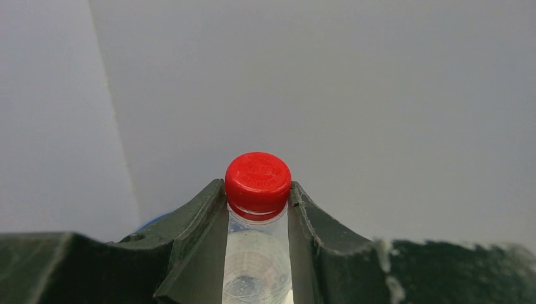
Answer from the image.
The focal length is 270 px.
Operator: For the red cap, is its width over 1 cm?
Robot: yes
